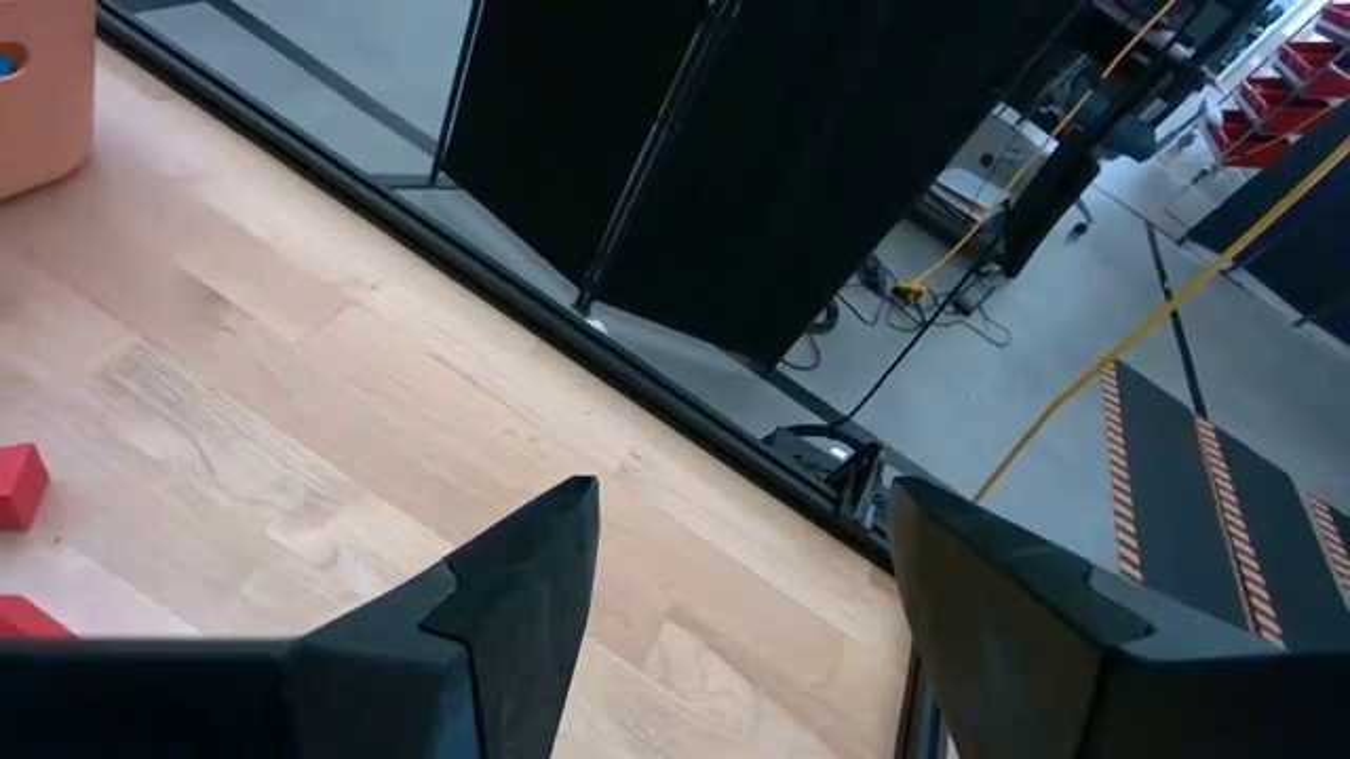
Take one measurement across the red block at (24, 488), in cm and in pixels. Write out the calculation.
True size ~ 3.6 cm
Endpoints: (24, 445), (24, 530)
Size in pixels = 530 - 445 = 85 px
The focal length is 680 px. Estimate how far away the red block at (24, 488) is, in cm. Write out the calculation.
Depth = focal length * true size / size in pixels = 680 * 3.6 / 85 = 28.8 cm
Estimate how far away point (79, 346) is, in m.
0.339
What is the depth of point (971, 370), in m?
2.409
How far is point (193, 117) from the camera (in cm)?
46.0
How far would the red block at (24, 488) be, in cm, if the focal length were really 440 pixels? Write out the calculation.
Depth = focal length * true size / size in pixels = 440 * 3.6 / 85 = 18.6 cm
